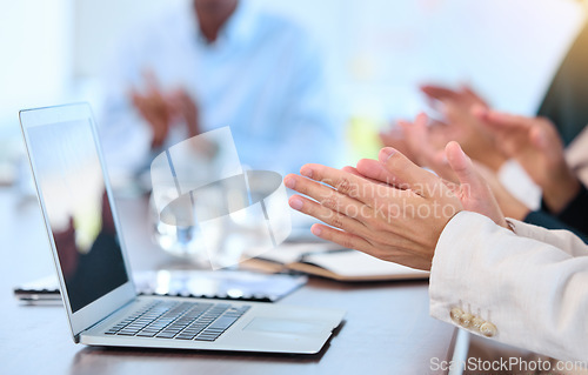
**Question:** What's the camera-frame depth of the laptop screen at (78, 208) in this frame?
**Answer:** Close to 83.2 cm.

